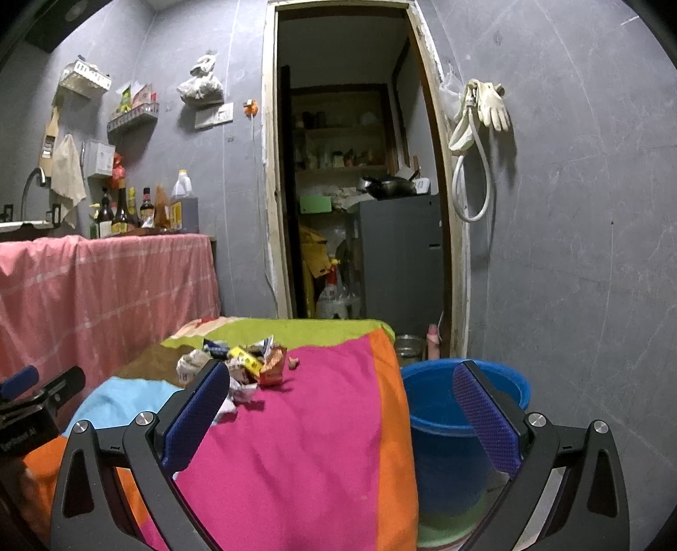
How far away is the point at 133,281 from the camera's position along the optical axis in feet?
1.462

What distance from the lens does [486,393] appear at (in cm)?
7.9

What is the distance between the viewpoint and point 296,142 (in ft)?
6.798

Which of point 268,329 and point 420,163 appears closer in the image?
point 268,329

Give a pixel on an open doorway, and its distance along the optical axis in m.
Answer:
(363, 203), 1.282 m

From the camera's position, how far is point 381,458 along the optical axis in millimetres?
211

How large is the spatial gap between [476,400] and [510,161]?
0.932 metres

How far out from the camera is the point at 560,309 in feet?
1.824

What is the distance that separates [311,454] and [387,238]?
1.192 m

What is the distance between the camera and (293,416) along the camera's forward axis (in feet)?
0.849

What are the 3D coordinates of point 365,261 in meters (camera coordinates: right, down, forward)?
(0.132, -0.069, 1.322)

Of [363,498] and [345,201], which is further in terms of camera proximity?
[345,201]

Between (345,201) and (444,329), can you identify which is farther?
(345,201)

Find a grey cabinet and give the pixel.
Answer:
[397,259]

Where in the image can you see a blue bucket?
(454, 425)

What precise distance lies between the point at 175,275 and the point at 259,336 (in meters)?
0.321

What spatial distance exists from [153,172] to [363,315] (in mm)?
1269

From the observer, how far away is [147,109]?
739 millimetres

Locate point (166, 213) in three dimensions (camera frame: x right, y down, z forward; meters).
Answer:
(-0.600, -0.222, 0.777)

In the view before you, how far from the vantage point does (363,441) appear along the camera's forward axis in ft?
0.745
